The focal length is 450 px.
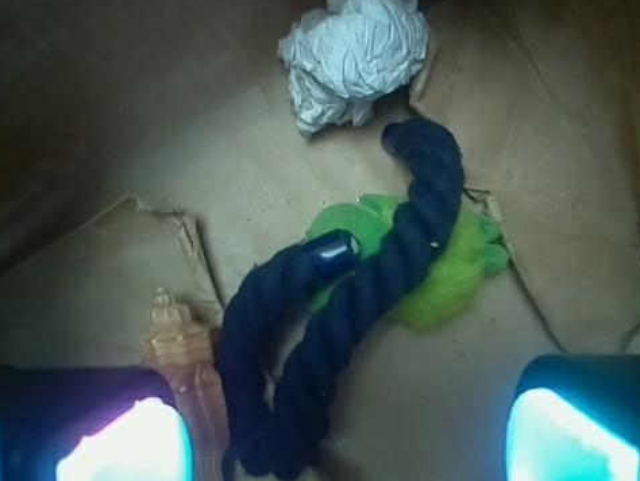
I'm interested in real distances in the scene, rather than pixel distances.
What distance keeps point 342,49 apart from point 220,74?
0.059m

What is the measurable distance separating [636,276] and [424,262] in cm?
10.7

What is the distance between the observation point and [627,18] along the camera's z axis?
0.136 metres

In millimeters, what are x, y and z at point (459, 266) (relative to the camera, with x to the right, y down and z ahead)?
(46, 9, 147)

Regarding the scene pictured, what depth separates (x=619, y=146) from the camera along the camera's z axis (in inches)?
6.75

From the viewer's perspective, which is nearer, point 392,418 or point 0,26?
point 0,26

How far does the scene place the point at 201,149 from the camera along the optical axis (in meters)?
0.180

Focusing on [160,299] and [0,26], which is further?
[160,299]

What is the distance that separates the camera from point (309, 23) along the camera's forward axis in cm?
15.1

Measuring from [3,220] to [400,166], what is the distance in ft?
0.502

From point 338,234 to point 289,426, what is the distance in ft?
0.199

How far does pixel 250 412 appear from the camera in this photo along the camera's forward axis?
0.490ft

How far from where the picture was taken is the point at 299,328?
0.154 metres

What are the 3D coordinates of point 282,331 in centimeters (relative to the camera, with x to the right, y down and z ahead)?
(-1.3, 3.1, 15.4)

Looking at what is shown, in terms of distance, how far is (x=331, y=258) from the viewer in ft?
0.445

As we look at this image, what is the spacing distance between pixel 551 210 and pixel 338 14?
0.113m

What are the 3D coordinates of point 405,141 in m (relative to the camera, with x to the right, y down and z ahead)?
(0.029, -0.034, 0.152)

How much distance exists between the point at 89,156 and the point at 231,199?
56 mm

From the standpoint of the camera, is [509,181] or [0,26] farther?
[509,181]

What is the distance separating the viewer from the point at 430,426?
0.169 metres

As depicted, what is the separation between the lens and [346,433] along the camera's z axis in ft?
0.557
